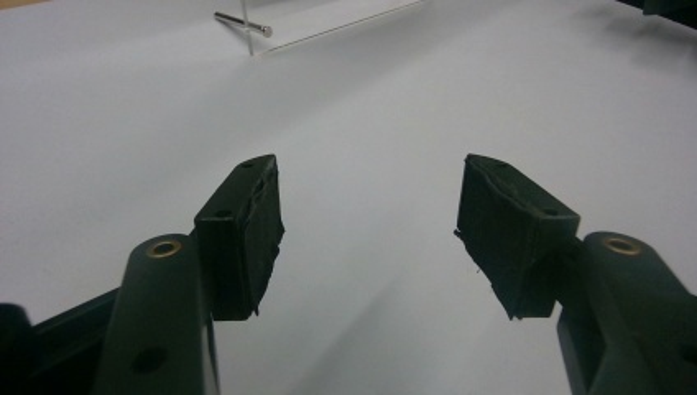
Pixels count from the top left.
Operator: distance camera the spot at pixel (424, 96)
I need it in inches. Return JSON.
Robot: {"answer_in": 10.6}
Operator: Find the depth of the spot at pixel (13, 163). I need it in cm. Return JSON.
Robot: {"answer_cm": 17.8}
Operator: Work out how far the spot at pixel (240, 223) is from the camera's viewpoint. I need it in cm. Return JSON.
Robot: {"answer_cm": 7.6}
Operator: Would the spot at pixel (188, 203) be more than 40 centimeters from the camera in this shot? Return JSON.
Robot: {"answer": false}
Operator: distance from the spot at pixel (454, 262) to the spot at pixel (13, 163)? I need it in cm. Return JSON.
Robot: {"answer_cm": 22.5}
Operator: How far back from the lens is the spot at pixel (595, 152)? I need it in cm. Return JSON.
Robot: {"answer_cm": 25.2}
